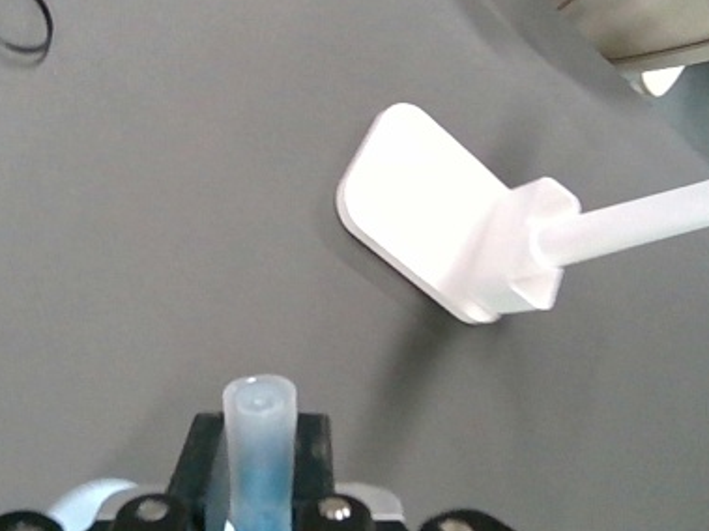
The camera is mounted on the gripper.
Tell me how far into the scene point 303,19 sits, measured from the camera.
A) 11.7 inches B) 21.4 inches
B
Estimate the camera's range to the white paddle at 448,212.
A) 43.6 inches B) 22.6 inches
B
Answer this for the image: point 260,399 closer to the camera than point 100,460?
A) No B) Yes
B
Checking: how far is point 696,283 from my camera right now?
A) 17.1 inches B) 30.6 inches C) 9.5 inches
B
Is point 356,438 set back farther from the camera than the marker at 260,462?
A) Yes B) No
A
